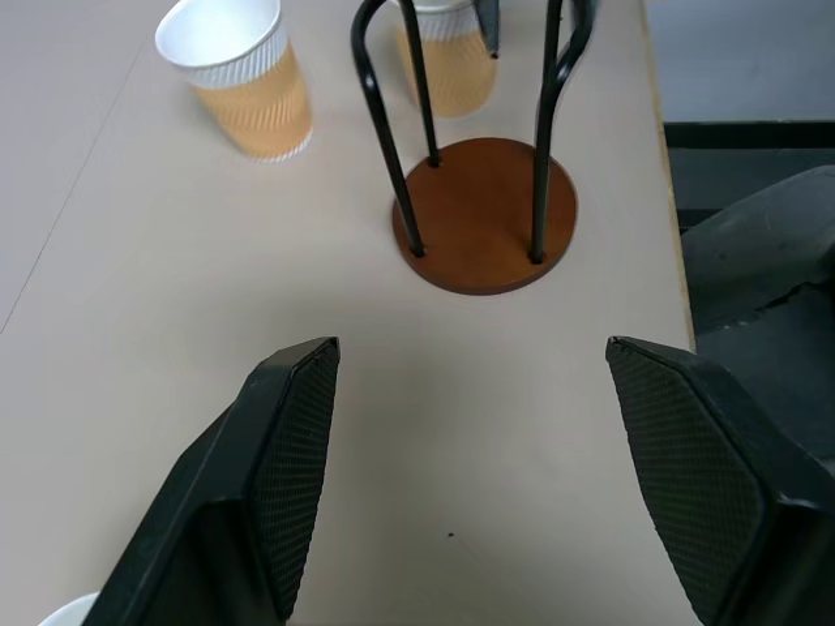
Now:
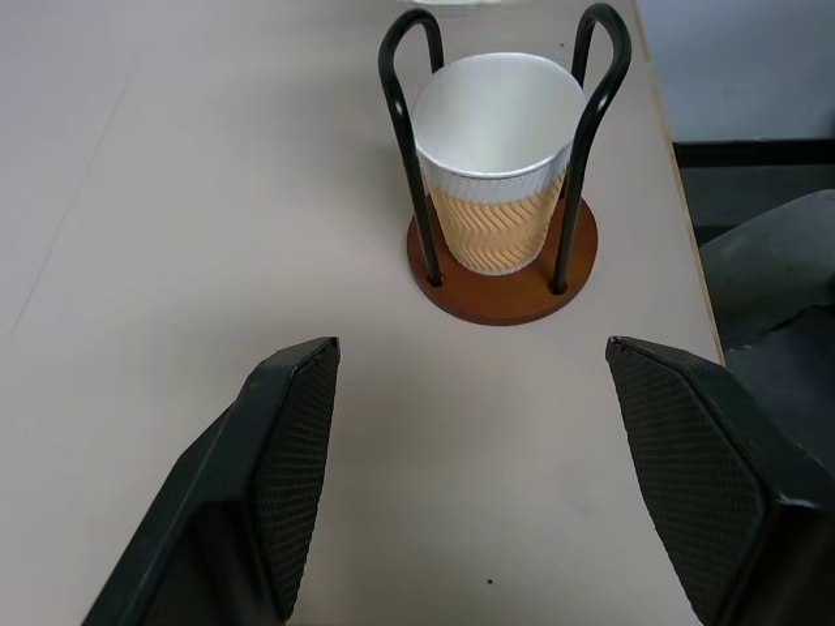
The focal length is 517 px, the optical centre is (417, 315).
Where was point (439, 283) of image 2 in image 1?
[422, 254]
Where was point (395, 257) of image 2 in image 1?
[384, 230]
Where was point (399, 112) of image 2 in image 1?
[370, 87]
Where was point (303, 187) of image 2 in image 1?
[297, 162]
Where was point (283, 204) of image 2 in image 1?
[278, 179]
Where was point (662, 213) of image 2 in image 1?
[644, 186]
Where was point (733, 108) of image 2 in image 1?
[745, 86]
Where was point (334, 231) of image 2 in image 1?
[326, 205]
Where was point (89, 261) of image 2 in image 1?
[94, 234]
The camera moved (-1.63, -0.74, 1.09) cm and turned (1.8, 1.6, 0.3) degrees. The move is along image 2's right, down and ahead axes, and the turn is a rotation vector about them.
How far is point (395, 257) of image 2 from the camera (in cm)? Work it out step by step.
Same point in image 1: (384, 230)
Lens distortion: small
Corrected for the turn = (384, 230) rotated by (-1.8, -1.6, -0.3) degrees = (369, 247)
Parallax in x = 369 - 395 = -26 px
Pixels from centre = 369 - 417 = -48 px
Depth = (focal length · move right - pixels from centre · move ahead) / parallax = (517 · (-1.63) - (-48) · 1.09) / (-26) = (-842.71 - (-52.32)) / (-26) = -790.39 / (-26) = 30.4 cm
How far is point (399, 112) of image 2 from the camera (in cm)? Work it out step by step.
Same point in image 1: (370, 87)
Lens distortion: small
Corrected for the turn = (370, 87) rotated by (-1.8, -1.6, -0.3) degrees = (355, 106)
Parallax in x = 355 - 399 = -44 px
Pixels from centre = 355 - 417 = -62 px
Depth = (focal length · move right - pixels from centre · move ahead) / parallax = (517 · (-1.63) - (-62) · 1.09) / (-44) = (-842.71 - (-67.58)) / (-44) = -775.13 / (-44) = 17.6 cm
